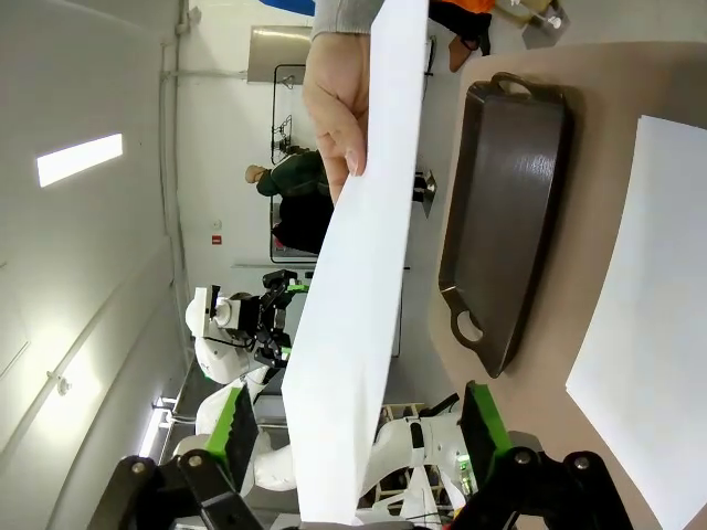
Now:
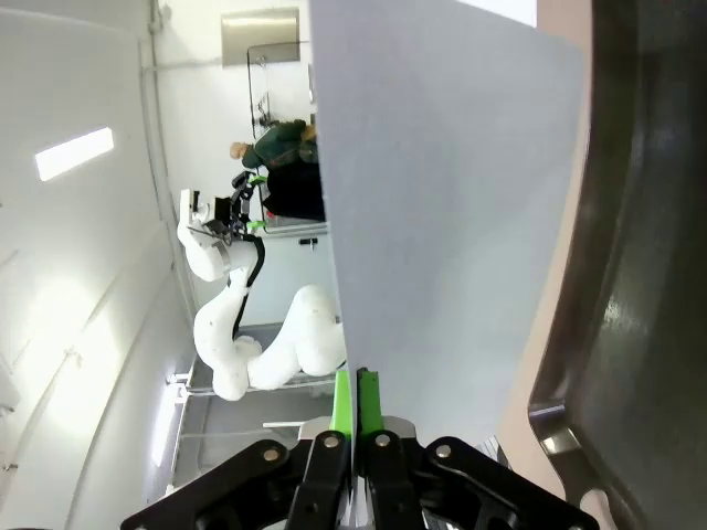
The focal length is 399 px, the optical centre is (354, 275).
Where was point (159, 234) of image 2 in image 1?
[161, 250]
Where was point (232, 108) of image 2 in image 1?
[252, 127]
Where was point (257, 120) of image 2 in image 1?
[277, 144]
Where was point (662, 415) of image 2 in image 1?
out of view
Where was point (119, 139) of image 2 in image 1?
[130, 145]
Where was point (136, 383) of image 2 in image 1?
[121, 406]
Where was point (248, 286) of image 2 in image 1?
[263, 383]
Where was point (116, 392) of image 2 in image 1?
[100, 416]
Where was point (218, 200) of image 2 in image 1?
[243, 303]
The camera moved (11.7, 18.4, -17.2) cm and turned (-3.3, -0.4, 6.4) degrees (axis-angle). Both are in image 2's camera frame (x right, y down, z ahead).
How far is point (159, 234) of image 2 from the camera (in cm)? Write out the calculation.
Same point in image 1: (161, 250)
Lens distortion: too large to triangulate
Estimated depth ≈ 401.5 cm
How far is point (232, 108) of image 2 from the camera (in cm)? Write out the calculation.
Same point in image 1: (252, 127)
Lens distortion: too large to triangulate
Estimated depth ≈ 383.2 cm
